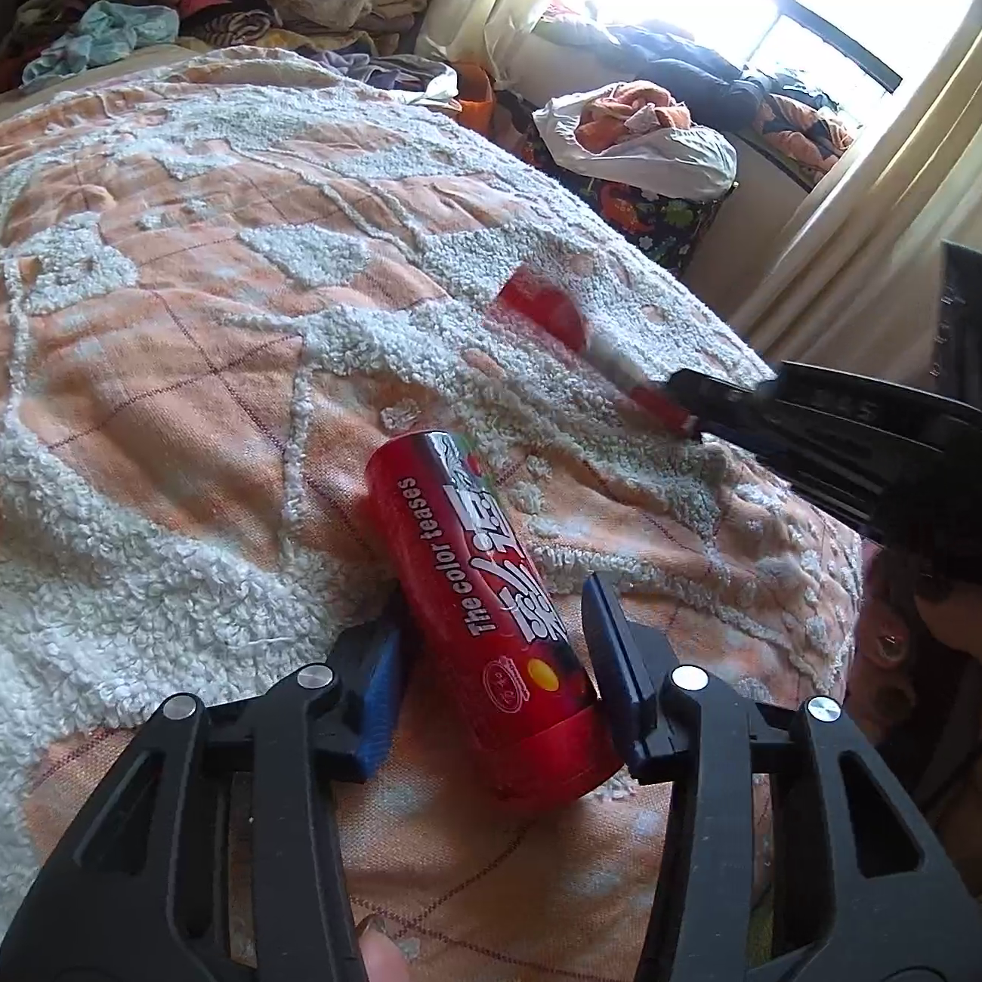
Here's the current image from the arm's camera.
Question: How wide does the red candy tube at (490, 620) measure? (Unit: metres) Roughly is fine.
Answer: I'd estimate 0.03 metres.

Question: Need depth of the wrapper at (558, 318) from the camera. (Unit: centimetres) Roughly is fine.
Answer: Maybe 17 centimetres.

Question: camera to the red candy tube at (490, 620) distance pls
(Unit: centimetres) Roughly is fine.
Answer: It's roughly 9 centimetres from the lens.

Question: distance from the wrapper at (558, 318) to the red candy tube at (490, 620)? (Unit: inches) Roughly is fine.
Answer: Somewhere around 5 inches.

